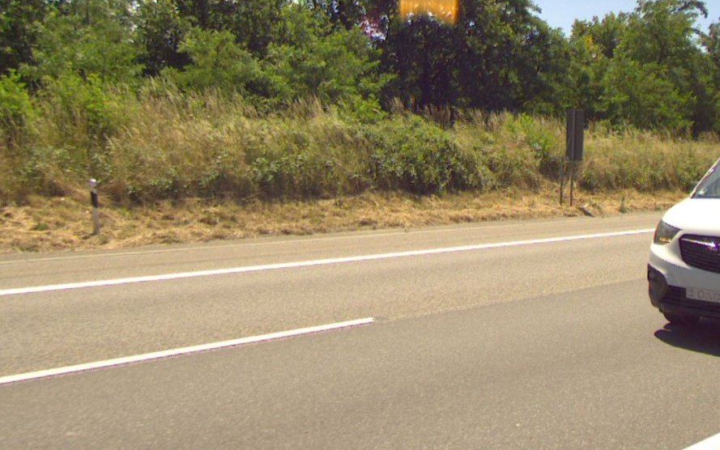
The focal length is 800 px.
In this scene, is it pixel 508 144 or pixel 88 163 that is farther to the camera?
pixel 508 144

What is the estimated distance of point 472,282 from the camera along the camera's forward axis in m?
9.72

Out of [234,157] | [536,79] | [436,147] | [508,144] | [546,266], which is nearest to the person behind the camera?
[546,266]

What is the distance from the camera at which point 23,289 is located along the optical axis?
30.5 feet

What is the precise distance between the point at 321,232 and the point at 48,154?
18.2 feet

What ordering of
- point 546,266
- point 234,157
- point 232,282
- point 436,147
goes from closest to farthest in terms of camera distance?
point 232,282 → point 546,266 → point 234,157 → point 436,147

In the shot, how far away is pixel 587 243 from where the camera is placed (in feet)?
47.1

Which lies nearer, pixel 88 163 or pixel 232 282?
pixel 232 282

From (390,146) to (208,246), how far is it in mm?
8494

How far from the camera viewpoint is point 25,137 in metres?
15.7

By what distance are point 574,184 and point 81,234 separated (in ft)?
55.6

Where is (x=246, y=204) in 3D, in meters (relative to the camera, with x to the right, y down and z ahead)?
(-2.46, -0.44, 17.48)

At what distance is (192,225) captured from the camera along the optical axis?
15.4 meters

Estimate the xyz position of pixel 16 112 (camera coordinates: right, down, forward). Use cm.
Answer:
(-687, -217, 1604)

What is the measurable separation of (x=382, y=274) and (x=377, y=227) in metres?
7.12

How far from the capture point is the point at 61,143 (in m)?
16.4

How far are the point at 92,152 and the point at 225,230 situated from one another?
140 inches

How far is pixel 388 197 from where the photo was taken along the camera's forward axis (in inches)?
792

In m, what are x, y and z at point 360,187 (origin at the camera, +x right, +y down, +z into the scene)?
(0.03, -0.91, 20.16)

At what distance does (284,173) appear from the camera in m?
18.8

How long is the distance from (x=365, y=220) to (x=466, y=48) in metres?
16.6

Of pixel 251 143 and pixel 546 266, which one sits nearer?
pixel 546 266

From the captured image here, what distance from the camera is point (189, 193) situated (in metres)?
16.9
